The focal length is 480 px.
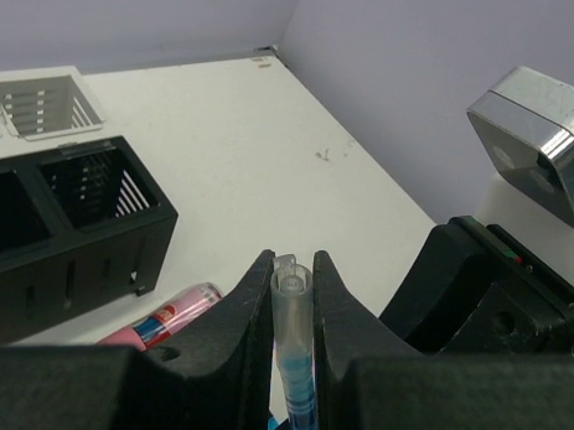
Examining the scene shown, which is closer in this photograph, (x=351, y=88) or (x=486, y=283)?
(x=486, y=283)

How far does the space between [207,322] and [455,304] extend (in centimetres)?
10.6

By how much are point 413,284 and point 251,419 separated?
0.349 feet

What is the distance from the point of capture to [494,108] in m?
0.147

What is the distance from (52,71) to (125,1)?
10.37 inches

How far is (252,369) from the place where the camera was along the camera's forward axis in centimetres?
8.8

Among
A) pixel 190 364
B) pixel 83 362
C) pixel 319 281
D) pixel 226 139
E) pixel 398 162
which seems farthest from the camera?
pixel 398 162

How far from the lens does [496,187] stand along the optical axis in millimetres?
181

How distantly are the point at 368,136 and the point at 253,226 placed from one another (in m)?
0.358

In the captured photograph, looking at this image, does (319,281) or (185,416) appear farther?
(319,281)

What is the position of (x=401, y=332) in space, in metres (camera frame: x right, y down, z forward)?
(0.042, 0.043, 0.176)

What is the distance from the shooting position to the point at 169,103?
73.6cm

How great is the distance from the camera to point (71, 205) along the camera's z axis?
487 mm

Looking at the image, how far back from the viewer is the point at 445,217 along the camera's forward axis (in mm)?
821

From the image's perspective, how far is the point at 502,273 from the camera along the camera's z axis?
161 mm

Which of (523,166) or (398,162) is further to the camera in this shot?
(398,162)

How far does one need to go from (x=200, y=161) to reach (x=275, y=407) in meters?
0.345

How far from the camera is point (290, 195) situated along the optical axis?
2.304 feet

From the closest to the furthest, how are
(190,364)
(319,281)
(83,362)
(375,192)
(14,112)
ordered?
(83,362), (190,364), (319,281), (14,112), (375,192)

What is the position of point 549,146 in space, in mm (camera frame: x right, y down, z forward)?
(72, -19, 128)

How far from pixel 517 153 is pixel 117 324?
17.34 inches

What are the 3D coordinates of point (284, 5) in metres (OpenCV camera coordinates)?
(-0.004, -0.400, 0.915)

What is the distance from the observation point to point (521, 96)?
14.3 centimetres
